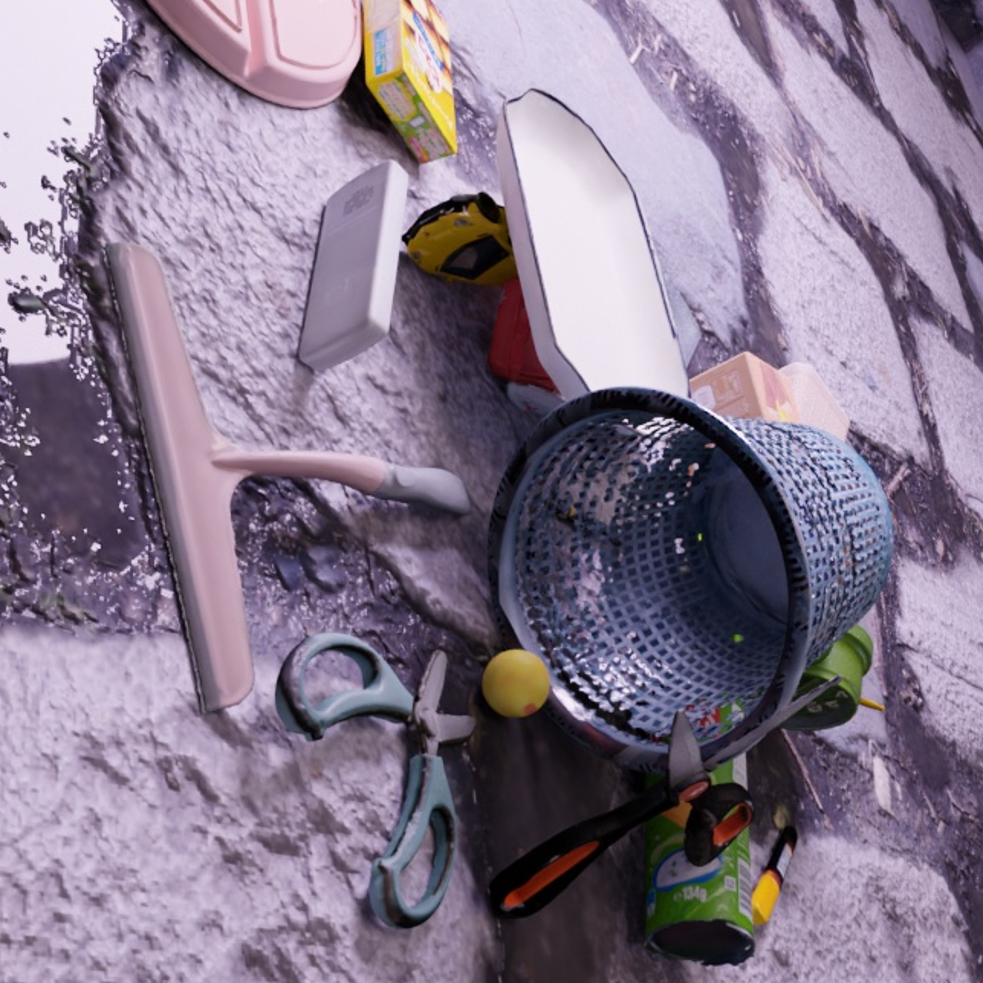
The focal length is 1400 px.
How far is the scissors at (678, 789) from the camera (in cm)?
76.4
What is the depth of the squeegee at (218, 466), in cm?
77.5
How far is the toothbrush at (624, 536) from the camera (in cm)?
104.0
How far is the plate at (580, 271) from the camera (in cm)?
95.5
